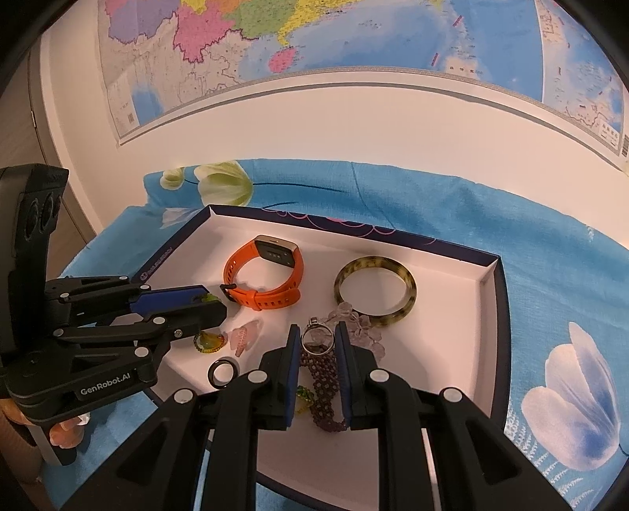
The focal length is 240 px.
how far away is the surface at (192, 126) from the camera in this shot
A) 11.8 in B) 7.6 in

A)

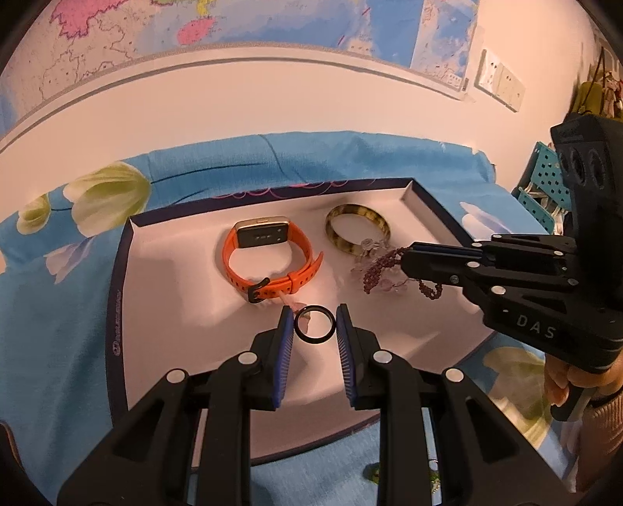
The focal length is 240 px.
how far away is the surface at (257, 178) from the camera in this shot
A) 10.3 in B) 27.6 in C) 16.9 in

A)

